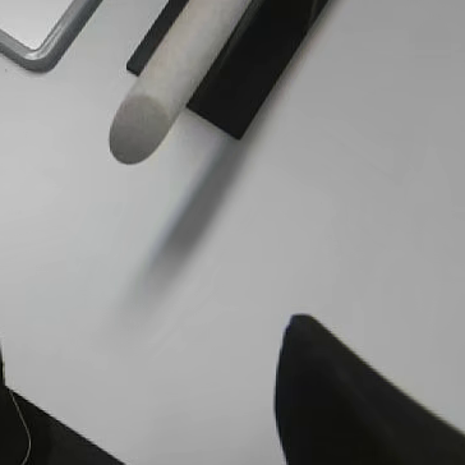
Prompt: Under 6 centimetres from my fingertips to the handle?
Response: No.

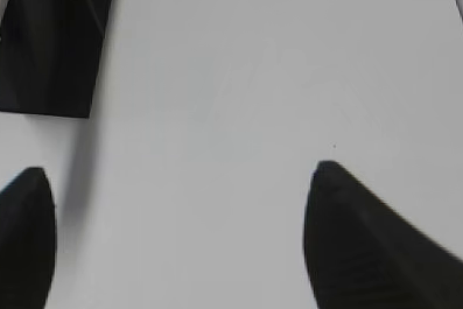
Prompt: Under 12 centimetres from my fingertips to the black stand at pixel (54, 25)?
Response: No.

